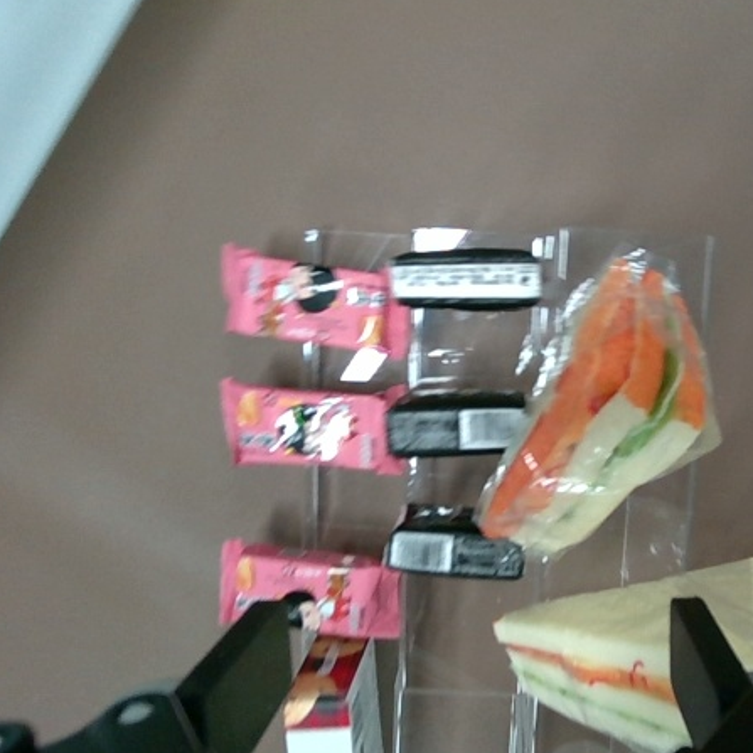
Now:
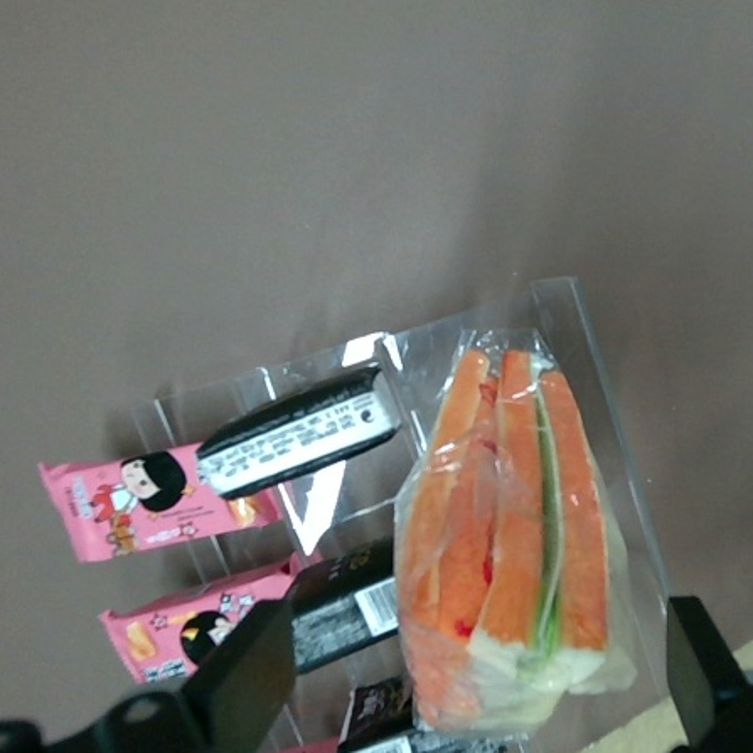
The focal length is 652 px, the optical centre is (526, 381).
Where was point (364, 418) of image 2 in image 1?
[522, 281]
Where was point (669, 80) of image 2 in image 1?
out of view
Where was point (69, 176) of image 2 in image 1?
[324, 35]
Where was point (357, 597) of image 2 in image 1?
[462, 414]
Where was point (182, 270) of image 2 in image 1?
[380, 140]
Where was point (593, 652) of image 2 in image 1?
[692, 430]
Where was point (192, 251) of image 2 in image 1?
[393, 128]
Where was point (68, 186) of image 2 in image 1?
[319, 42]
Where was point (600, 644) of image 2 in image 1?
[698, 424]
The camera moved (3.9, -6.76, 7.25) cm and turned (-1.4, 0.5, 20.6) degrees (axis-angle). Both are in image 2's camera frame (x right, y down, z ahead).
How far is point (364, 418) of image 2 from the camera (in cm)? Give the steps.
Same point in image 1: (522, 281)
Lens distortion: small
Without the rotation = (522, 281) rotated by (1.4, -0.5, -20.6) degrees = (478, 274)
Parallax in y = 274 - 418 = -144 px
Pixels from centre = 274 - 381 = -107 px
Depth = (focal length * move down - pixels from centre * move ahead) / parallax = (652 * (-6.76) - (-107) * 7.25) / (-144) = (-4407.52 - (-775.75)) / (-144) = -3631.77 / (-144) = 25.2 cm
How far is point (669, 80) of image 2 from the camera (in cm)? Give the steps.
Same point in image 1: out of view, so can't triangulate
Depth by eye ≈ 37.7 cm
